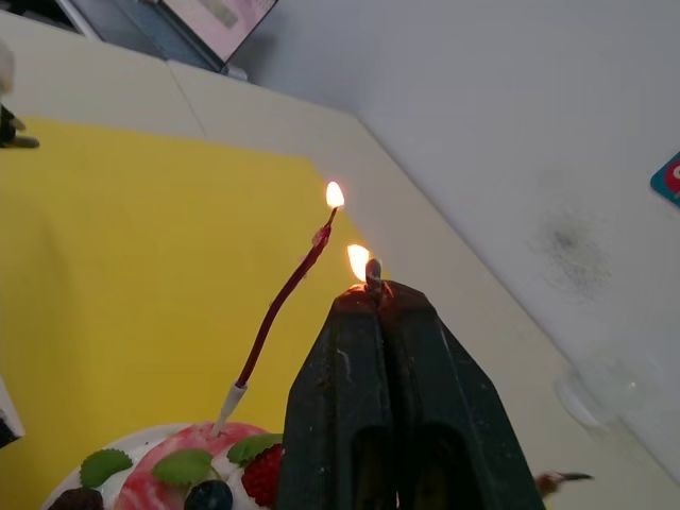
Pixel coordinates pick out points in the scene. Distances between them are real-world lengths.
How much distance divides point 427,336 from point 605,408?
568 mm

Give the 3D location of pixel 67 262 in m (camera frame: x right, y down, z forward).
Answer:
(-0.165, 0.003, 0.249)

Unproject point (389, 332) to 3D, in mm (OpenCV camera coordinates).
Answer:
(9, 13, 75)

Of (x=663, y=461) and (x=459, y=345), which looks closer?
(x=459, y=345)

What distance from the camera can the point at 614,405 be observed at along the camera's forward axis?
0.504 metres

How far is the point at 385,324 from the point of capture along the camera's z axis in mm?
78

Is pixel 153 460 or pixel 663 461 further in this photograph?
pixel 663 461

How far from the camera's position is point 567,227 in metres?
0.614

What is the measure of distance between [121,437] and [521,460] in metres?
0.188

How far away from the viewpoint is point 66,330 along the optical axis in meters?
0.220

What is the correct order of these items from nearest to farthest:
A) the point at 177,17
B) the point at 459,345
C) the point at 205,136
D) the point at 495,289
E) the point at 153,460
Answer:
the point at 459,345, the point at 153,460, the point at 205,136, the point at 495,289, the point at 177,17

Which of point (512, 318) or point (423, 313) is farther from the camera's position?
point (512, 318)

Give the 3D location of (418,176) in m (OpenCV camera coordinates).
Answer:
(0.149, -0.154, 0.792)

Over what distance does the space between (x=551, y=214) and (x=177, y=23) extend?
89.6 centimetres

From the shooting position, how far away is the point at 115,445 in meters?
0.170

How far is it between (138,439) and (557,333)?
603 millimetres

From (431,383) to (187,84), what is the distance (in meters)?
0.554

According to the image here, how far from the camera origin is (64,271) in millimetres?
244

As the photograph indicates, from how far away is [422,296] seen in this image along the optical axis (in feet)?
0.271

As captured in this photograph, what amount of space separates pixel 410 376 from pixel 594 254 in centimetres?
63.4

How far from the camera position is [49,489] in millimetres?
161

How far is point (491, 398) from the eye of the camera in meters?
0.064

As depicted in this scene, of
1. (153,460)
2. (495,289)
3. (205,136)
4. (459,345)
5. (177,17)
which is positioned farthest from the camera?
(177,17)
